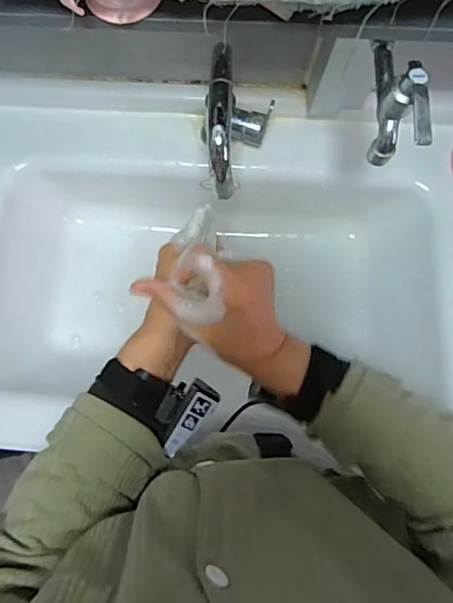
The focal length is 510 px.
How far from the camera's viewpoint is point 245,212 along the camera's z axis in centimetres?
79.9

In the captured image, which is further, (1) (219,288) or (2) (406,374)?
(2) (406,374)

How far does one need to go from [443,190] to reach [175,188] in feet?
1.290

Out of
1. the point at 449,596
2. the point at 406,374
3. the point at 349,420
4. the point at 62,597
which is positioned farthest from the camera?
the point at 406,374

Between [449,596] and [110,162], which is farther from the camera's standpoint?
[110,162]

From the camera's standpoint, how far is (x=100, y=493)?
1.325 ft

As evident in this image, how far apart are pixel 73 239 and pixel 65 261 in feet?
0.122

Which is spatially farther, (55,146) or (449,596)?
(55,146)

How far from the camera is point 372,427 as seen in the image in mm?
416

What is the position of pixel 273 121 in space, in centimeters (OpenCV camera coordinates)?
(6.5, -27.0, 71.6)

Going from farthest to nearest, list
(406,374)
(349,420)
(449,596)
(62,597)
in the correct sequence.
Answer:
(406,374), (349,420), (449,596), (62,597)

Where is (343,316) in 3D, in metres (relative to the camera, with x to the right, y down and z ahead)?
(0.171, 0.012, 0.784)

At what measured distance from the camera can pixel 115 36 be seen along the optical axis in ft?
1.993

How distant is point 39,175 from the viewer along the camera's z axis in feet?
2.400

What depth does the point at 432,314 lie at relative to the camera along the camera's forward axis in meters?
0.703

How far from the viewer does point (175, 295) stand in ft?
1.359

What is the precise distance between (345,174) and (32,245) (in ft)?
1.602

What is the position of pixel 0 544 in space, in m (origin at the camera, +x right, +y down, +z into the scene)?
(-0.166, 0.170, 0.380)

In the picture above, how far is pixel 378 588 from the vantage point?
1.146 ft

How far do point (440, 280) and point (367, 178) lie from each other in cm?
17.4

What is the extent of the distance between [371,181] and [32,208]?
1.673 feet

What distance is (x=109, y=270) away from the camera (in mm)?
822

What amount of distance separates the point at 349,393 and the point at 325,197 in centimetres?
42.3
